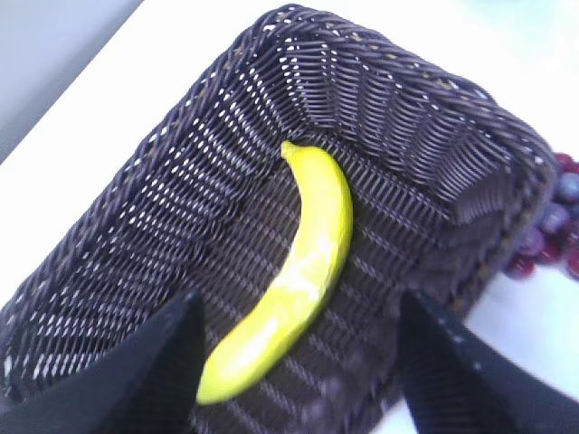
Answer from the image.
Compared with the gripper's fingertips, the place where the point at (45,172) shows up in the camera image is higher.
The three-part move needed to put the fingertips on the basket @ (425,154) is 3.2 inches right, 0.2 inches up and 6.7 inches forward.
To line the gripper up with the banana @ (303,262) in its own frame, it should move 0.2 inches right and 2.6 inches down.
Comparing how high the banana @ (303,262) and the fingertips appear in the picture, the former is higher.
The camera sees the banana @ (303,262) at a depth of 11.5 inches.
